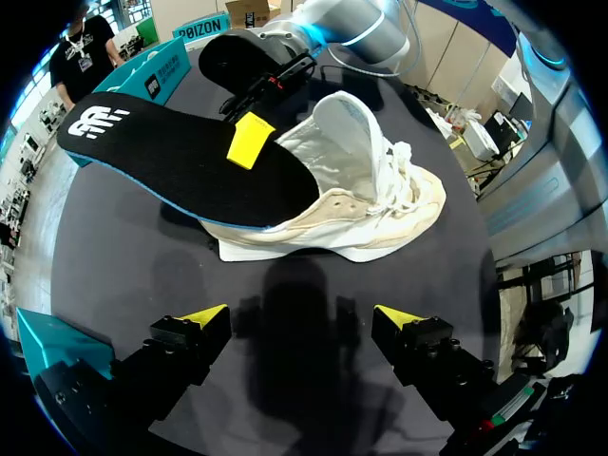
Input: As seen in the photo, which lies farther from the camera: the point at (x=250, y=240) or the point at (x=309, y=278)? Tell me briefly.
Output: The point at (x=309, y=278), I'd say.
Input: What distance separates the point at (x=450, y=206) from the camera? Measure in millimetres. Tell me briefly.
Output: Roughly 264 millimetres.
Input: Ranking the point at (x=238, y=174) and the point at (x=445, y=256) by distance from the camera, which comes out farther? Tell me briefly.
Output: Farther: the point at (x=445, y=256)
